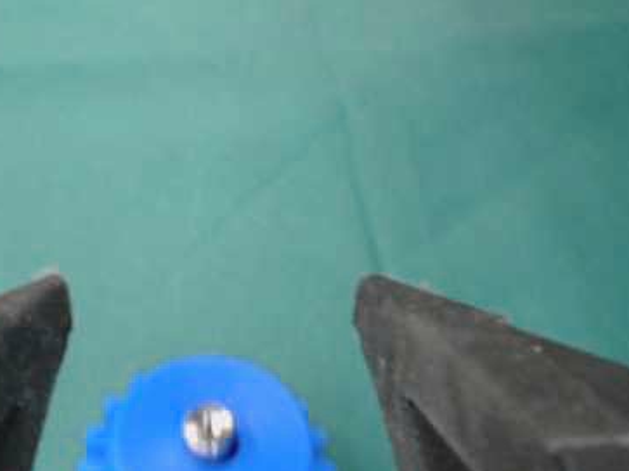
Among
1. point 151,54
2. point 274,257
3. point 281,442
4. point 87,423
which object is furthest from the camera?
point 151,54

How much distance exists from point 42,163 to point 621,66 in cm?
22.1

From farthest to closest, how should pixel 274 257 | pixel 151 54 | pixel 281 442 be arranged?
1. pixel 151 54
2. pixel 274 257
3. pixel 281 442

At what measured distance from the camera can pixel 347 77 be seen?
1.363 ft

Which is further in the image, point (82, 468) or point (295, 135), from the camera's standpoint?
point (295, 135)

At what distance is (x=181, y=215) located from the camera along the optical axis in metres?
0.366

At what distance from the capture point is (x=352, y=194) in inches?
15.03

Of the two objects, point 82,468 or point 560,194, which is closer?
point 82,468

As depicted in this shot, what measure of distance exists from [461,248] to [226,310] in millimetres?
83

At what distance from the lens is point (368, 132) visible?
400mm

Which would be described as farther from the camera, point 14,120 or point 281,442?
point 14,120

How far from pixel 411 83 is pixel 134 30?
0.104m

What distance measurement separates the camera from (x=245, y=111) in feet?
1.305

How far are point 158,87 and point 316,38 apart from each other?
0.214ft

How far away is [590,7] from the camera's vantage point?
45.9cm

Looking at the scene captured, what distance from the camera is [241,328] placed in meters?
0.343

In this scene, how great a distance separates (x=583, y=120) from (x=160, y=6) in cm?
16.2

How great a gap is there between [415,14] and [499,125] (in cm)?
6.1

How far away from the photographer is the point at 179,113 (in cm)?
39.2

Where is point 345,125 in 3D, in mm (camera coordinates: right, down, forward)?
(11, -39, 401)

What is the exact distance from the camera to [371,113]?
40.6 cm

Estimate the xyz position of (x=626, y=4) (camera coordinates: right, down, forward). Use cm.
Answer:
(12.4, -9.2, 46.3)

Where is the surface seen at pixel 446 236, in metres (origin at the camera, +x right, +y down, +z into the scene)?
(0.043, 0.000, 0.377)
